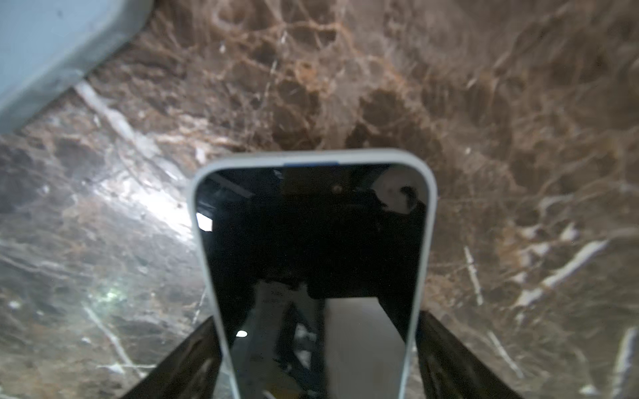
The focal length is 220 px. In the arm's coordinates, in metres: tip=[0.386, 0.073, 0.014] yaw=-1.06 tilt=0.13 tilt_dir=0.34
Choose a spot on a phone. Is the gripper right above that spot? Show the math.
Phone: pixel (314, 226)
Where the gripper would land: (317, 325)
Error right in the picture ≈ -0.001 m
Error up in the picture ≈ 0.047 m
Picture right, in the arm's axes = (cos(yaw), sin(yaw)) = (cos(-1.06), sin(-1.06)) = (0.489, -0.872)
Picture up, in the arm's axes = (-sin(yaw), cos(yaw)) = (0.872, 0.489)
Move = error right · picture right + error up · picture up = -0.001 · (0.489, -0.872) + 0.047 · (0.872, 0.489) = (0.040, 0.024) m
Target = tip + move = (0.386, 0.073) + (0.040, 0.024) = (0.426, 0.097) m
Distance to move = √(0.040² + 0.024²) = 0.047 m
Lined up (within 0.02 m)? 0.047 ≥ 0.02, so no
